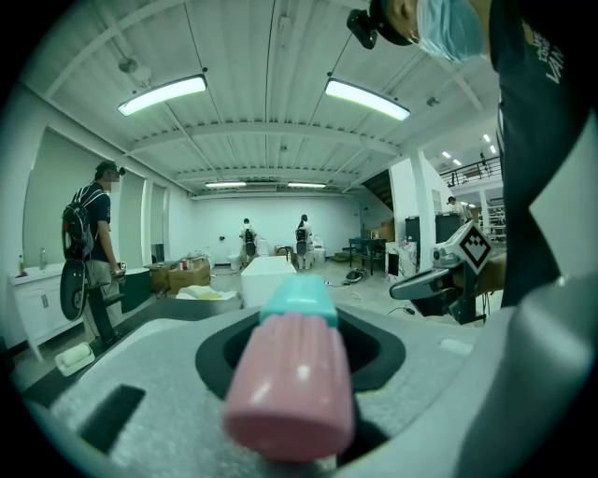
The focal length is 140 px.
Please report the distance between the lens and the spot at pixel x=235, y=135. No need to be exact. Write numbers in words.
Two hundred twenty centimetres
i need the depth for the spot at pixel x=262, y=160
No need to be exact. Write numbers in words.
Three hundred twenty-three centimetres
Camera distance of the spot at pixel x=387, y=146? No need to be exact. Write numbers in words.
Two hundred forty-five centimetres
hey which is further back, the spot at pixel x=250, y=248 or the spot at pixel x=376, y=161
The spot at pixel x=250, y=248
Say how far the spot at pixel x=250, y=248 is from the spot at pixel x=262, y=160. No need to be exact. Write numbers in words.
Two hundred sixty-one centimetres
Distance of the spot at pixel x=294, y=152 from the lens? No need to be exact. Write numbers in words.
Three hundred one centimetres
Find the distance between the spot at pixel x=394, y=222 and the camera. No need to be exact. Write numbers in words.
Three hundred twenty-six centimetres
